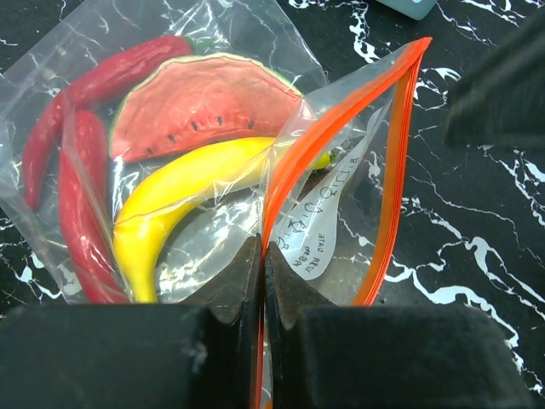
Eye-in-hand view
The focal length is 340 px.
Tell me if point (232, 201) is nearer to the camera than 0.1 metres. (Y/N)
N.

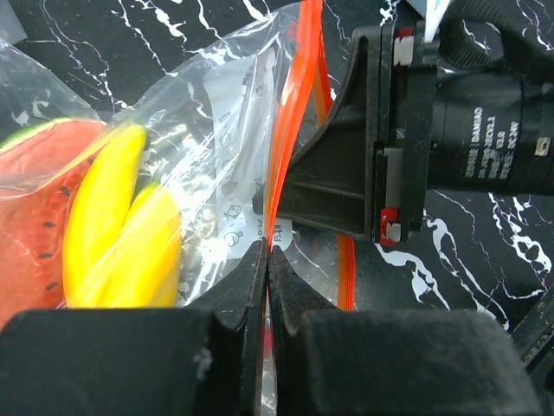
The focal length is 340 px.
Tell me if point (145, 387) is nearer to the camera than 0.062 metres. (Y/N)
Y.

